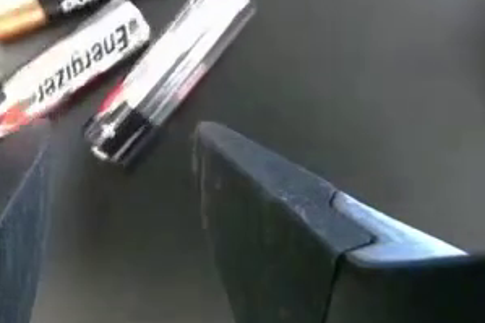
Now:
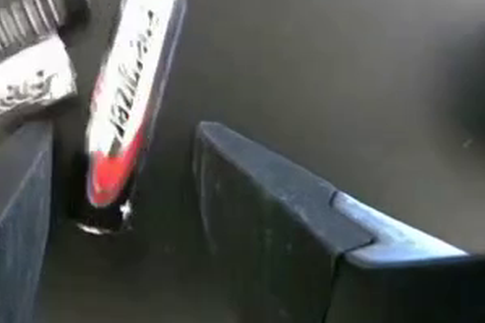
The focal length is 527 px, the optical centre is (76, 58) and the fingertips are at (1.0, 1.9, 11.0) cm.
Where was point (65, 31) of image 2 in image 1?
out of view
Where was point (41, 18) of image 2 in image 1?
out of view
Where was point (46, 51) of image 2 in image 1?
[126, 12]
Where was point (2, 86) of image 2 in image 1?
[91, 45]
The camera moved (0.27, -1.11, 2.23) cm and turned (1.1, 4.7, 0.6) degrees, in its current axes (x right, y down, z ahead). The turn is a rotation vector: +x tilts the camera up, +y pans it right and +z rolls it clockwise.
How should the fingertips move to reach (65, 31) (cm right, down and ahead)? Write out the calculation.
Same point in image 1: out of view, so can't triangulate
Depth ≈ 11.5 cm
Right of the camera = (x − centre x) × depth ÷ focal length = (65 − 76) × 11.5 ÷ 527 = -0.2 cm
Down from the camera = (y − centre y) × depth ÷ focal length = (31 − 58) × 11.5 ÷ 527 = -0.6 cm
From the fingertips = (right, down, depth) − fingertips = (-0.2, -0.6, 11.5) − (1.0, 1.9, 11.0) = (-1.2, -2.5, 0.5) cm
Between the fingers? no
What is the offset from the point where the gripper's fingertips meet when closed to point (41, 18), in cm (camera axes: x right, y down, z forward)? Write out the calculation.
Same point in image 1: out of view, so can't triangulate
Depth ≈ 11.0 cm
Right of the camera = (x − centre x) × depth ÷ focal length = (41 − 76) × 11.0 ÷ 527 = -0.7 cm
Down from the camera = (y − centre y) × depth ÷ focal length = (18 − 58) × 11.0 ÷ 527 = -0.8 cm
From the fingertips = (right, down, depth) − fingertips = (-0.7, -0.8, 11.0) − (1.0, 1.9, 11.0) = (-1.7, -2.7, 0.0) cm
Between the fingers? no
